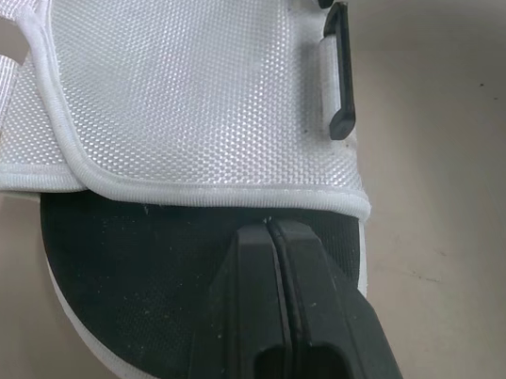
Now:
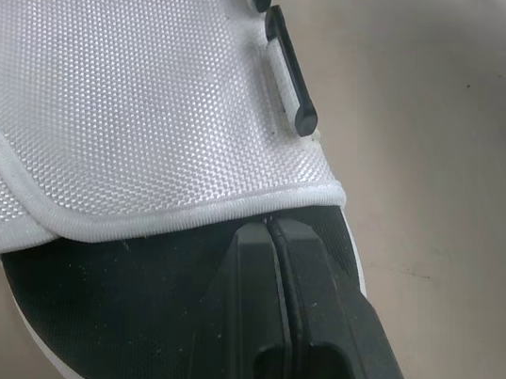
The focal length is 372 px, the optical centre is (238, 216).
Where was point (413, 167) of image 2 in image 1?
[422, 168]
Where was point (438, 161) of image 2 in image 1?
[448, 162]
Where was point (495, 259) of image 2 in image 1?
[502, 262]
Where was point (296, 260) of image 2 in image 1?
on the gripper
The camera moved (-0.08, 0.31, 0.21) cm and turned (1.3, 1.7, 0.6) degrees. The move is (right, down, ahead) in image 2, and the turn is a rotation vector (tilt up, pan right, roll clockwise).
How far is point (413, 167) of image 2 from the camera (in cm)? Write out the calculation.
Same point in image 1: (422, 168)
Lens distortion: small
Corrected for the turn = (422, 168) rotated by (-1.3, -1.7, -0.6) degrees = (408, 175)
Disparity in y = 175 - 167 = 8 px, too small to triangulate
Estimated depth ≈ 14.6 cm
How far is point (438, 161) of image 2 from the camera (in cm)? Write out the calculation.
Same point in image 1: (448, 162)
Lens distortion: small
Corrected for the turn = (448, 162) rotated by (-1.3, -1.7, -0.6) degrees = (433, 169)
Disparity in y = 169 - 161 = 8 px, too small to triangulate
Estimated depth ≈ 14.7 cm
